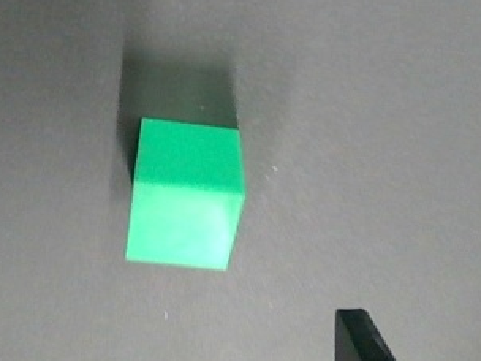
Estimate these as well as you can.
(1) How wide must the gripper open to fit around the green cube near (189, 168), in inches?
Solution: Just about 1.3 inches.
